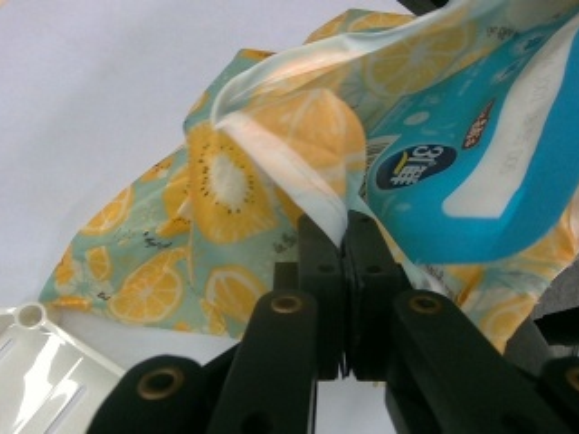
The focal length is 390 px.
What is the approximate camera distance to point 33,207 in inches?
11.07

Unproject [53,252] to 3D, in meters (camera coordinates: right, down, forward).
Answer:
(-0.167, 0.025, 0.278)

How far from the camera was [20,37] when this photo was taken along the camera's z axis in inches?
12.09

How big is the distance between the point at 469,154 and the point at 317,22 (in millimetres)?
314

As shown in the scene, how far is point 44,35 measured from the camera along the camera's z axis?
0.312 meters

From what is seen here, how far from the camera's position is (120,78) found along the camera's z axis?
0.321 m

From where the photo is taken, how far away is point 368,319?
7.9 centimetres

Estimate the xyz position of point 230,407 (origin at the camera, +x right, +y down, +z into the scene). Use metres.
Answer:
(-0.008, 0.025, 0.051)

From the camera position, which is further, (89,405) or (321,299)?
(89,405)

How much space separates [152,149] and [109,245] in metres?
0.097

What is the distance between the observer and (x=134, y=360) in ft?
0.898

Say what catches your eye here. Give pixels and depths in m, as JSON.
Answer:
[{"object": "blue plastic packet", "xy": [491, 152], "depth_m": 0.127}]

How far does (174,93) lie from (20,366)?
0.228 metres

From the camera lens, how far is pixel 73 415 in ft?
0.835

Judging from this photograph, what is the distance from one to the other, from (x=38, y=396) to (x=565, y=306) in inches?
61.65

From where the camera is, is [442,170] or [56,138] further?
[56,138]

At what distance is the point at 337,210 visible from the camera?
0.104 m
